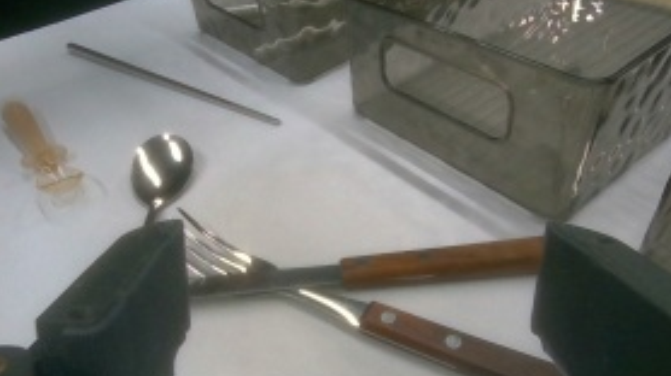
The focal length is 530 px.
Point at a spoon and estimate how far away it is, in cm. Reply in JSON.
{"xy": [162, 162], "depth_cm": 30.0}
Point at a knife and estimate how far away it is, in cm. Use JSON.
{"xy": [510, 256], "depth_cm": 22.4}
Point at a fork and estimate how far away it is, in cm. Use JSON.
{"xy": [469, 355], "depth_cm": 19.2}
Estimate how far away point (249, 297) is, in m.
0.236
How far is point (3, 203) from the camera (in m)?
0.306
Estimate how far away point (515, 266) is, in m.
0.224
